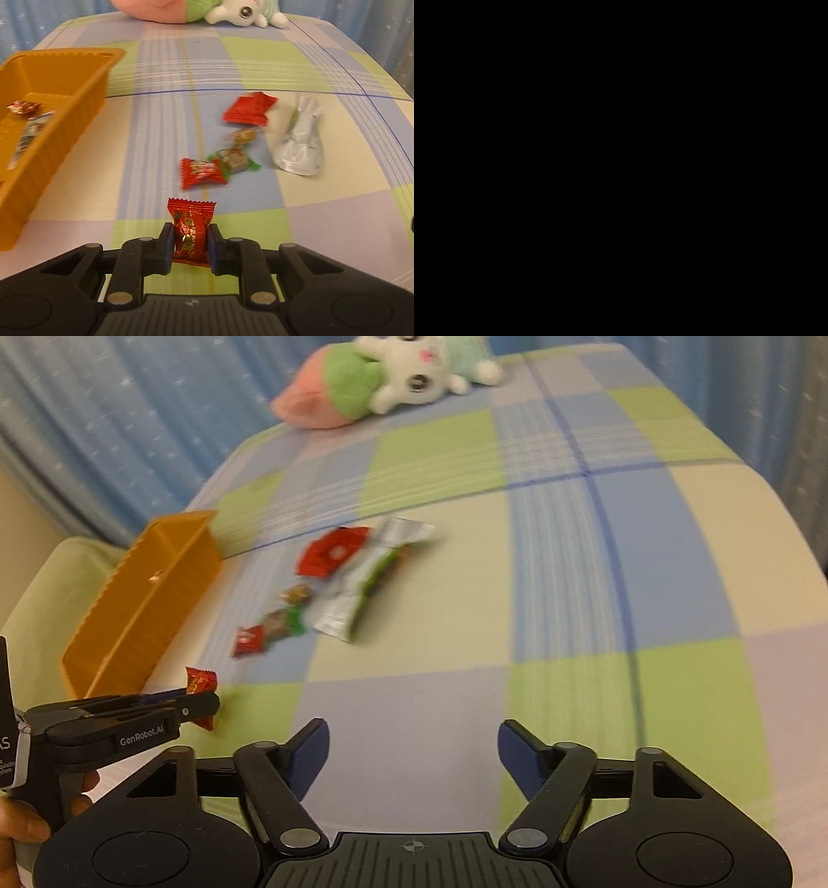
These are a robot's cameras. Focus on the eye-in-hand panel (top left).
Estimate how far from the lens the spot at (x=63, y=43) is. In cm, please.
Approximately 41.2 cm
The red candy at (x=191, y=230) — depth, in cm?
Approximately 15.0 cm
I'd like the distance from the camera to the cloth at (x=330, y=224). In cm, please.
Approximately 20.0 cm
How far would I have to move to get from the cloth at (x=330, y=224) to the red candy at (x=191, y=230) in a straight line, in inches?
Approximately 5.3 in
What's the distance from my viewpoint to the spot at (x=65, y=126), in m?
Approximately 0.199 m
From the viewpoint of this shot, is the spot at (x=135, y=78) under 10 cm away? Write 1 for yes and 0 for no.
0
